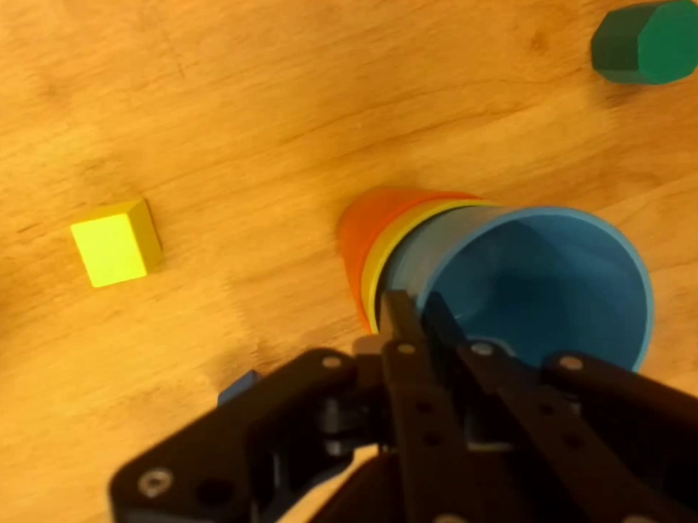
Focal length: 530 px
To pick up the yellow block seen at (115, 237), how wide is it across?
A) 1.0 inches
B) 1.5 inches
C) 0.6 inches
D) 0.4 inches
B
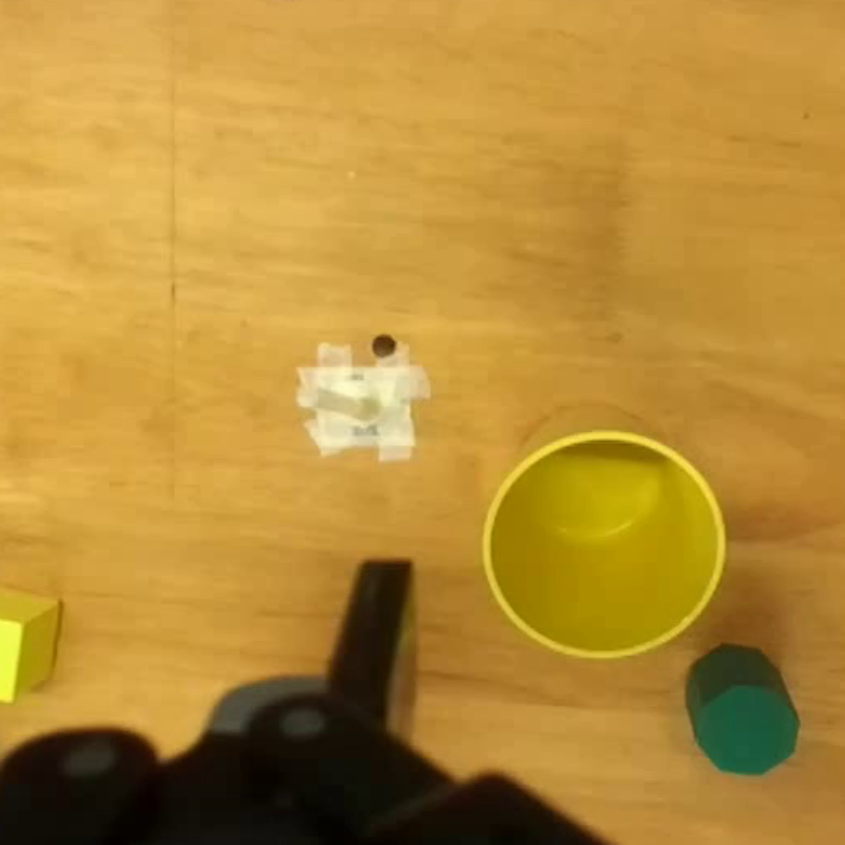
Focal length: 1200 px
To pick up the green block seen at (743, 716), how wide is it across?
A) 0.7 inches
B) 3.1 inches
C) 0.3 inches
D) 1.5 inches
D
